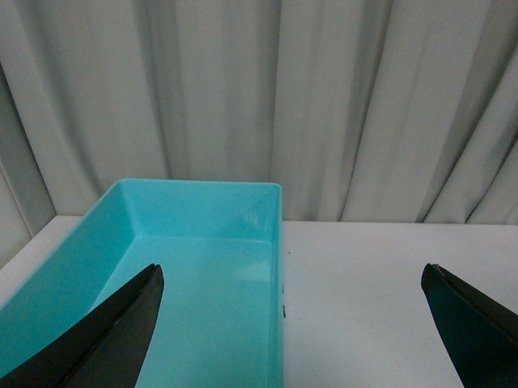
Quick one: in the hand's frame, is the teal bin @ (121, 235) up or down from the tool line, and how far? Down: 8.4in.
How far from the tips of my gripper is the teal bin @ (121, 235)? Roughly 16.9in.
